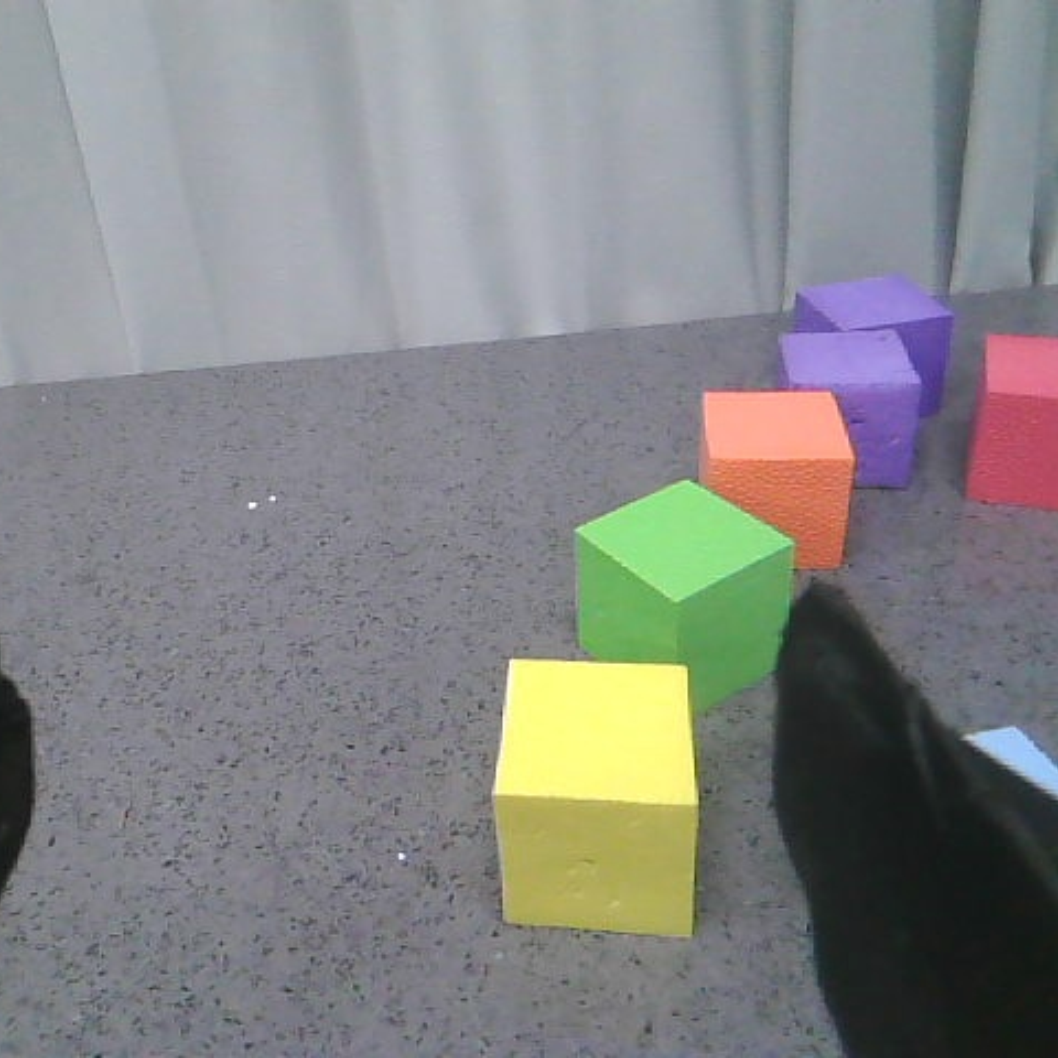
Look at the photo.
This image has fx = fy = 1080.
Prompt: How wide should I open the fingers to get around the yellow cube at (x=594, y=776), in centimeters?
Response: 5.9 cm.

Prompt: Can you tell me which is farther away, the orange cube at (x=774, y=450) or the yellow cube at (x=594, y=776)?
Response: The orange cube.

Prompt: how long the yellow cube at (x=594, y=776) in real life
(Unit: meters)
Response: 0.083 m.

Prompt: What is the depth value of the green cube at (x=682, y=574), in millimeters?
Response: 403 mm.

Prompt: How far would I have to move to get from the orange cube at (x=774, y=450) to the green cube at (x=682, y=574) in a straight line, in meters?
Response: 0.099 m.

